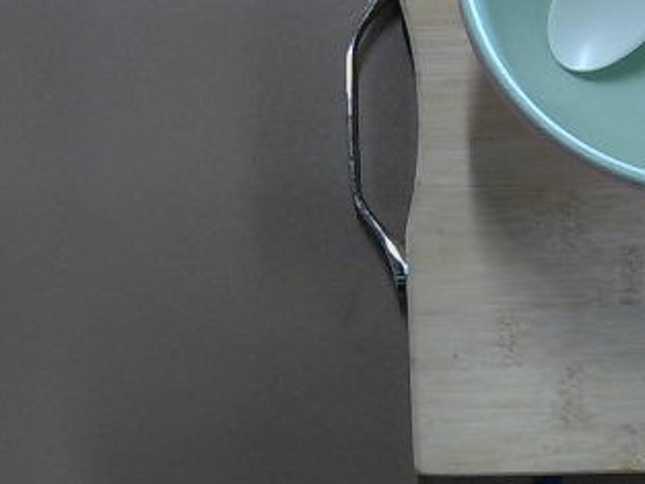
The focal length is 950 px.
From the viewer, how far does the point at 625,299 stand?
0.297m

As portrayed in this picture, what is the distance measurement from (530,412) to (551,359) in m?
0.018

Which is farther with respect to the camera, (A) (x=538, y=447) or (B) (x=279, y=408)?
(B) (x=279, y=408)

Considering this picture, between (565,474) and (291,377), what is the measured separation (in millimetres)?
98

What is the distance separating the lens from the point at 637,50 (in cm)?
27.9

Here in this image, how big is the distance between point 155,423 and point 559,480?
0.458 ft

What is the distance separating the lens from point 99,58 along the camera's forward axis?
347 mm

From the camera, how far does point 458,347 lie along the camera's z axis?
0.306 metres

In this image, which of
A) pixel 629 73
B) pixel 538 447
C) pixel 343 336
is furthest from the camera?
pixel 343 336

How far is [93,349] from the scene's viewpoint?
1.130ft

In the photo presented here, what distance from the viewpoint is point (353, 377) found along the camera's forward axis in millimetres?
327

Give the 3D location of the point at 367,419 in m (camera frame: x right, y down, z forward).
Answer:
(0.016, 0.060, 0.325)

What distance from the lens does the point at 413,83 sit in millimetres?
325

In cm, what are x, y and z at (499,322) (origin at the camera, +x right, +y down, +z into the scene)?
(5.7, 2.6, 30.3)

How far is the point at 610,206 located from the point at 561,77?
49 millimetres

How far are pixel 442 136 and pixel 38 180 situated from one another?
145mm

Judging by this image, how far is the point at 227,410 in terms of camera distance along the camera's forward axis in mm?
335

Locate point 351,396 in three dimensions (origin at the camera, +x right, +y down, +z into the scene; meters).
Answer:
(0.010, 0.053, 0.326)

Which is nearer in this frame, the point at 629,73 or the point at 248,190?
the point at 629,73

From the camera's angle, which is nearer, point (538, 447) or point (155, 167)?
point (538, 447)

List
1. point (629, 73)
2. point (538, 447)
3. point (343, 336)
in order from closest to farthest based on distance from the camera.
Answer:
point (629, 73), point (538, 447), point (343, 336)

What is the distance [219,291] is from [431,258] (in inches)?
3.04

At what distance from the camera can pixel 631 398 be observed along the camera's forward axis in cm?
29.6
